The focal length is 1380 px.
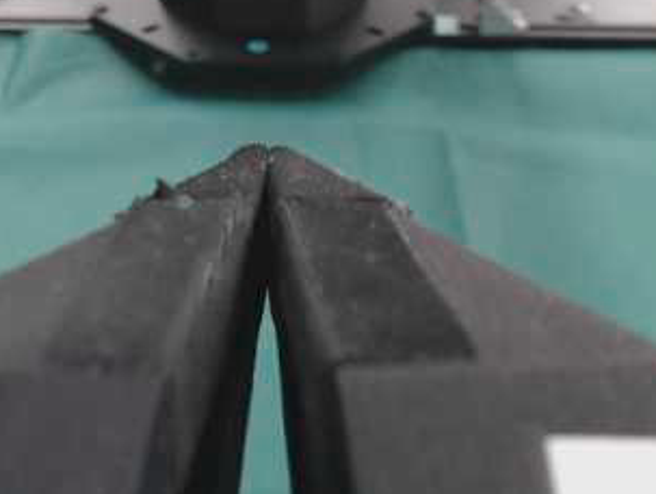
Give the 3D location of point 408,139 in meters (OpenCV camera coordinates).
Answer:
(0.037, -0.049, 0.634)

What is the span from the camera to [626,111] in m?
0.669

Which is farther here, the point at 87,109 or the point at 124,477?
the point at 87,109

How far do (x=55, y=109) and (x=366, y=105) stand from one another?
5.80 inches

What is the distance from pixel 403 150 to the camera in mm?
625

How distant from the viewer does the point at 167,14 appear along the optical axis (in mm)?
682

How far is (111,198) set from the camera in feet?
1.904

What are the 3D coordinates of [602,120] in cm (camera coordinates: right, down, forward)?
(13.1, -6.0, 66.2)

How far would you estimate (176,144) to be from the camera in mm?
617

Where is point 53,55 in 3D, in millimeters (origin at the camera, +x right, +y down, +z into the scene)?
(-135, -94, 667)

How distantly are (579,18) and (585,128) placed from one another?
117 mm

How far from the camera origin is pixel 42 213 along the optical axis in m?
0.568

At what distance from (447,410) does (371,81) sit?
618 millimetres

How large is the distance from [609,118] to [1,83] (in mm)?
291

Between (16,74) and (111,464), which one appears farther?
(16,74)

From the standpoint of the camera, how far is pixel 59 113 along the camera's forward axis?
0.630m

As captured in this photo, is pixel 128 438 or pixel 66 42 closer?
pixel 128 438

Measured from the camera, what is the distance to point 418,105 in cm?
65.8

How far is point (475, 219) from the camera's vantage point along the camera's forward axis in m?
0.587

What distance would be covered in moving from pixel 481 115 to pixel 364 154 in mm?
69

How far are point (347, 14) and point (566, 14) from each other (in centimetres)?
13.5
